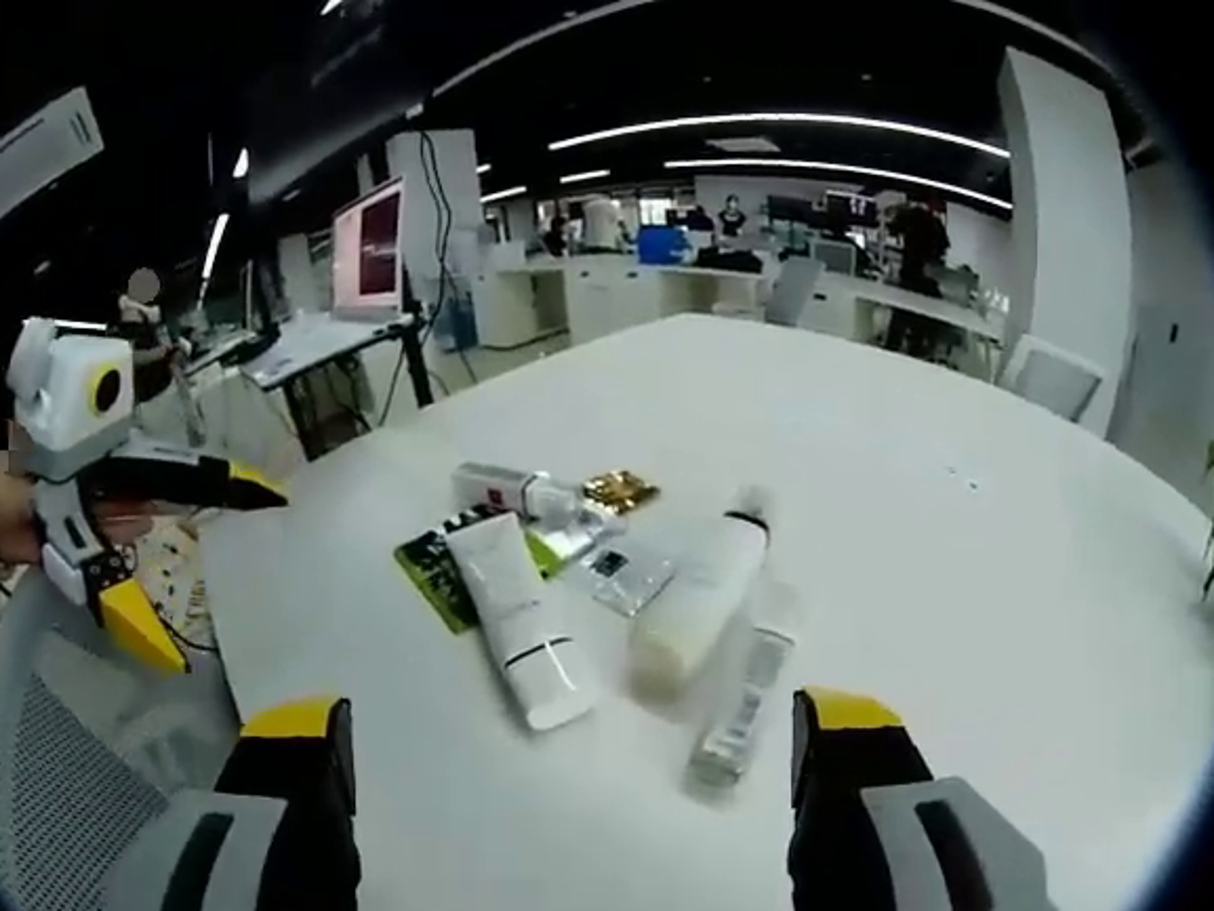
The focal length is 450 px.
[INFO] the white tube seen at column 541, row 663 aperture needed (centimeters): 4.3
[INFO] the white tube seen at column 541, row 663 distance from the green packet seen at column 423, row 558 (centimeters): 16.6
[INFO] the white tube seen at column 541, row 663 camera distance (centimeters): 22.1
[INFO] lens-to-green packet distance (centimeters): 34.4
